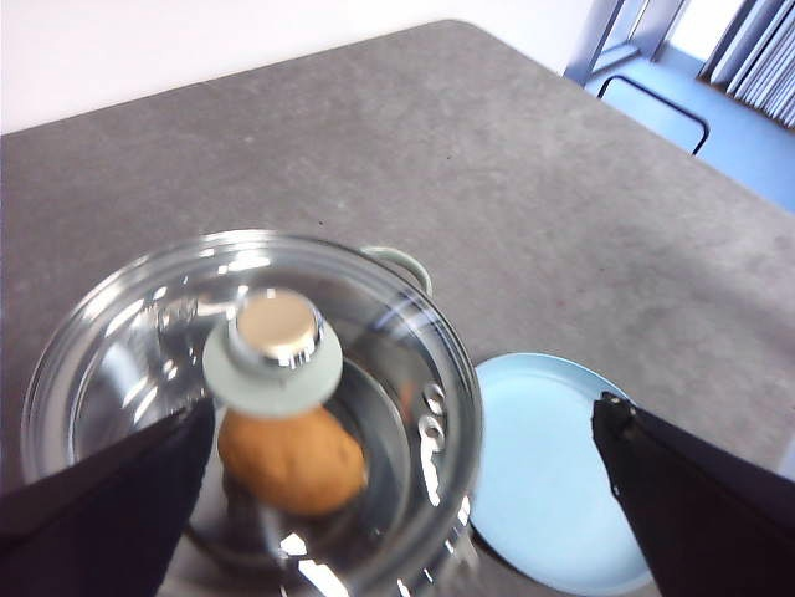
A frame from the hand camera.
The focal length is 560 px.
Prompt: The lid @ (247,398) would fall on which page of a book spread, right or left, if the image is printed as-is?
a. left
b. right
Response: a. left

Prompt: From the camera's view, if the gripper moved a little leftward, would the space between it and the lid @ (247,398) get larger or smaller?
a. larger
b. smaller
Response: b. smaller

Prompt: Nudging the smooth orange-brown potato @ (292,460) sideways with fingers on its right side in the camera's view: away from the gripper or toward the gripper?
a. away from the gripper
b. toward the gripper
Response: a. away from the gripper

